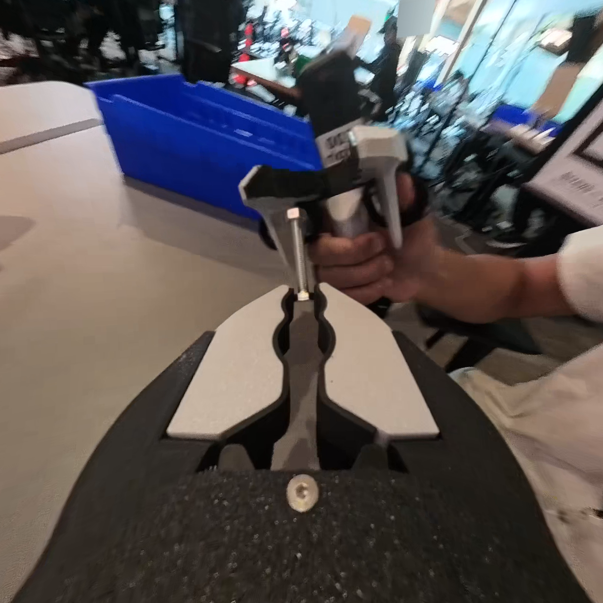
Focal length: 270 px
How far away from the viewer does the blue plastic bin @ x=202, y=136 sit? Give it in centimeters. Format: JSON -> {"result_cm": 33.0}
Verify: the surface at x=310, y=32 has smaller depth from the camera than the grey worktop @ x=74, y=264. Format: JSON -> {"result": false}
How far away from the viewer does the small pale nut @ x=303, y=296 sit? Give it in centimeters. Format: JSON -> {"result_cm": 13.2}
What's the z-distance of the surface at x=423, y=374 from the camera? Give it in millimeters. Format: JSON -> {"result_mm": 77}
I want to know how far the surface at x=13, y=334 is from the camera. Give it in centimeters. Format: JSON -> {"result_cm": 20.8}
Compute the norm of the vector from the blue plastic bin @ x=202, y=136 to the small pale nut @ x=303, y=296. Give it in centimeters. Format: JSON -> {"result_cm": 30.3}
